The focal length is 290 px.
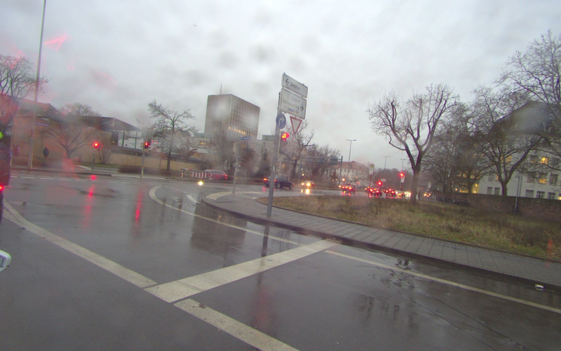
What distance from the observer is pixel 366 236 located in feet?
30.0

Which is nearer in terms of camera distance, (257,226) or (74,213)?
(74,213)

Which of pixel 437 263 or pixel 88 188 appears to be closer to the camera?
pixel 437 263

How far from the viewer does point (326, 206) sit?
14.3m

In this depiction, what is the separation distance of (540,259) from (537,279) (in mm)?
2839

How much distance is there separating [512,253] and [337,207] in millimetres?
7296

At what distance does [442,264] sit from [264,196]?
12455mm

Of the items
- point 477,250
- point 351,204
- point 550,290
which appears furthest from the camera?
point 351,204

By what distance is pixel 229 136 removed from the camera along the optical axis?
68924 millimetres

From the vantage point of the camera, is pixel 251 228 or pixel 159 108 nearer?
pixel 251 228

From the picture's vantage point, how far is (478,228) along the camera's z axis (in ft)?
39.4

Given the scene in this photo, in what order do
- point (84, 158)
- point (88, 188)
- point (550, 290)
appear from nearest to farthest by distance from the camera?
point (550, 290), point (88, 188), point (84, 158)

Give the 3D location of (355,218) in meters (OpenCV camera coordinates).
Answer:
(3.15, 1.44, 12.26)

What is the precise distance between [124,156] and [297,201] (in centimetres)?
5188

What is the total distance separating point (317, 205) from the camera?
14536 millimetres

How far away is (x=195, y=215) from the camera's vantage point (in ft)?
32.2

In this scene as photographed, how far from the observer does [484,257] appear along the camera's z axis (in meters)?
8.01

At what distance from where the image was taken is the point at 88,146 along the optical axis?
1991 inches

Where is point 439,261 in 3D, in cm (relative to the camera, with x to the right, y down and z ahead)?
(401, 191, 731)

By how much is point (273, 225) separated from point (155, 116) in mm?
49224

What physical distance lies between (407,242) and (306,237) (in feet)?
10.3

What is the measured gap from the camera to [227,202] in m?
13.9

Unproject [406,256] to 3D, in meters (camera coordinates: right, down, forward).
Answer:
(3.31, 1.86, 7.67)
